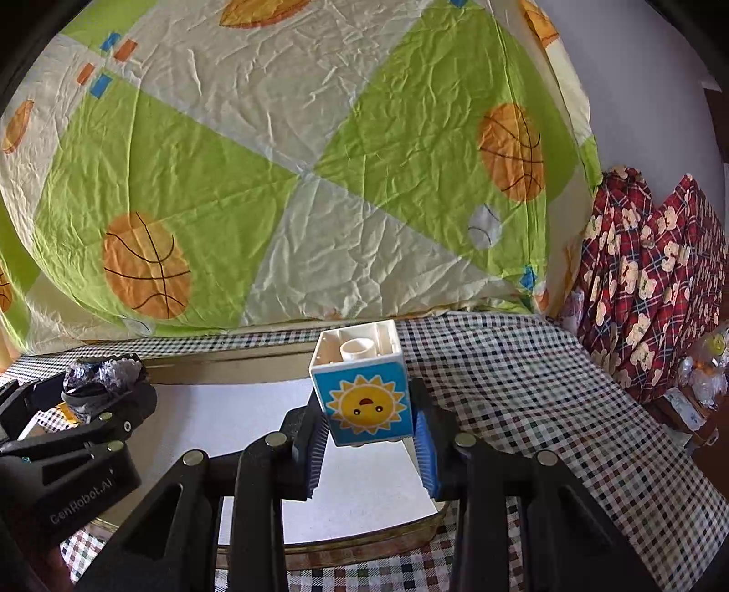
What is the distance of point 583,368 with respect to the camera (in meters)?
0.28

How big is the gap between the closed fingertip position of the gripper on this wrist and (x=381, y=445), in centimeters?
10.1

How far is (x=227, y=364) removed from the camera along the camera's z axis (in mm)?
263

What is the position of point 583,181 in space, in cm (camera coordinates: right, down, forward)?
(44.9, -27.6, 40.5)

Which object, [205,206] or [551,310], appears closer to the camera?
[205,206]

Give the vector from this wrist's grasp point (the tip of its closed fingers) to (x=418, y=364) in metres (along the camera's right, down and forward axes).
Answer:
(0.056, 0.022, 0.185)

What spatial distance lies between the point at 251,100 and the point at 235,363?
311 mm

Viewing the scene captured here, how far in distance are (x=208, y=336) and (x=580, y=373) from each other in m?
0.53

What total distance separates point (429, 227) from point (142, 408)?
0.36 meters

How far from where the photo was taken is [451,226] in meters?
0.36

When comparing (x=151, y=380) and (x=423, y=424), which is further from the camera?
(x=151, y=380)

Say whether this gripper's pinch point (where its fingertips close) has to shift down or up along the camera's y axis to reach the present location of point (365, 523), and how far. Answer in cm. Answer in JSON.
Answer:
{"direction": "down", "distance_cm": 9.9}

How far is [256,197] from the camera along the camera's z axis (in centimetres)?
29.8

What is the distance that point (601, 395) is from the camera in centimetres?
23.4

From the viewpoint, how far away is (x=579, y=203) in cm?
42.1

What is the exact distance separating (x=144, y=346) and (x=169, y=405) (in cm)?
19.8

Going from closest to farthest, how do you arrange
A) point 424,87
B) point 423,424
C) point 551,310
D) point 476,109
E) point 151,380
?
point 423,424 < point 151,380 < point 424,87 < point 476,109 < point 551,310

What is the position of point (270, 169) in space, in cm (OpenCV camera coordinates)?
(-11.6, -17.2, 28.8)

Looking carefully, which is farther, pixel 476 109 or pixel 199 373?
pixel 476 109

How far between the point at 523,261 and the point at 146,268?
1.860 feet

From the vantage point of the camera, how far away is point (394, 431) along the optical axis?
0.10m

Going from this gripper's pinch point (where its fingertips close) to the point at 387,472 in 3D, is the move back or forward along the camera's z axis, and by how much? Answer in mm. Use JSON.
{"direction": "forward", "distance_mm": 51}

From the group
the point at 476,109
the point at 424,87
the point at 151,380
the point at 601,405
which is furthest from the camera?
the point at 476,109

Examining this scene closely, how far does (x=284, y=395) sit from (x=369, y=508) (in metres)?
0.15

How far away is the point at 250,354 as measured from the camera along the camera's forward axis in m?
0.27

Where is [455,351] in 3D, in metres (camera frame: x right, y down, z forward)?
(0.108, 0.046, 0.331)

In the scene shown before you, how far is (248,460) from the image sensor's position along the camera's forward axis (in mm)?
64
